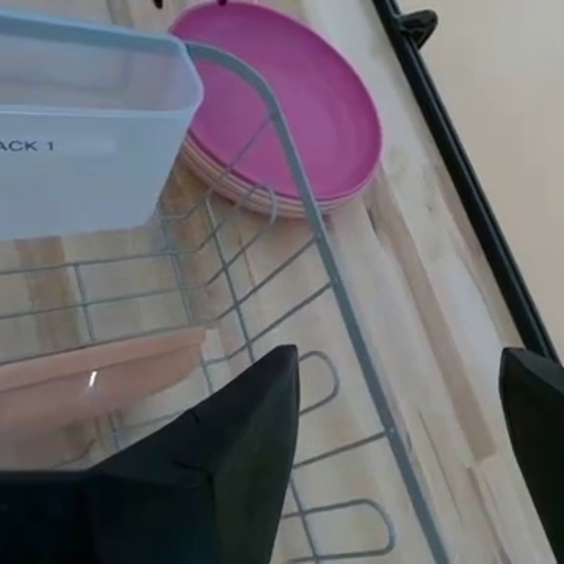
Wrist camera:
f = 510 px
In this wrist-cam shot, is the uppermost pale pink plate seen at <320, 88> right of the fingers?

No

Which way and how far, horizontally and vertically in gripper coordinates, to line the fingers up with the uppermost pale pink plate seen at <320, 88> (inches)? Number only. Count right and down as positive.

-1.8, -2.5

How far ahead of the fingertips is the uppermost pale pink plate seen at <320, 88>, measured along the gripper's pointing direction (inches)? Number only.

16.0

